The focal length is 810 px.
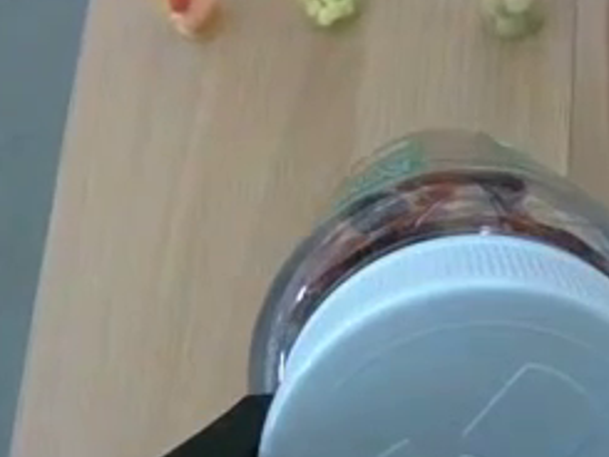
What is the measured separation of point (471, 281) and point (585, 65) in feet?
1.26

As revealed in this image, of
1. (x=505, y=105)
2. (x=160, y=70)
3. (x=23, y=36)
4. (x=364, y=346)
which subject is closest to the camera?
(x=364, y=346)

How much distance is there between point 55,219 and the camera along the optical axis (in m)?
0.32

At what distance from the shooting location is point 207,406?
28.2 cm

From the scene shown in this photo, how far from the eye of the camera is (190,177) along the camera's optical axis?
0.31 meters

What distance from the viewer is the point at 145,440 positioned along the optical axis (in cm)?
28.5

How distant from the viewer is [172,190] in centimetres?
31.1

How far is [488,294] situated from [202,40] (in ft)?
0.88

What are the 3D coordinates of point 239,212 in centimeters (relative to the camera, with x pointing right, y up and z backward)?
(-2.2, 0.5, -30.0)

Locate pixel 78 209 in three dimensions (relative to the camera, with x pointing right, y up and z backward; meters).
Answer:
(-0.085, 0.006, -0.321)

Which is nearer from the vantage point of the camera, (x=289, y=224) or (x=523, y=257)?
(x=523, y=257)

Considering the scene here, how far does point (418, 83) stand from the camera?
0.29 m

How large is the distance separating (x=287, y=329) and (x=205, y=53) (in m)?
0.23

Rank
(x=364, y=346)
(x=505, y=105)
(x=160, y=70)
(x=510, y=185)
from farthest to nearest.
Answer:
1. (x=160, y=70)
2. (x=505, y=105)
3. (x=510, y=185)
4. (x=364, y=346)

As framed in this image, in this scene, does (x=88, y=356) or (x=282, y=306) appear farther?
(x=88, y=356)

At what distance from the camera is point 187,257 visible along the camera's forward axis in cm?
30.1

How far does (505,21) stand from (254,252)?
12.0 cm

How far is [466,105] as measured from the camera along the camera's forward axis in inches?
11.19

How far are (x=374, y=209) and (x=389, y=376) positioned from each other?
0.115 feet

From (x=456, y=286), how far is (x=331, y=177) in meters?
0.22

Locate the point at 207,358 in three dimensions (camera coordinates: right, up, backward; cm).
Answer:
(-3.3, -4.6, -28.7)

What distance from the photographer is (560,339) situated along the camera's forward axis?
0.08 meters

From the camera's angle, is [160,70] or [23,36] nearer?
[160,70]
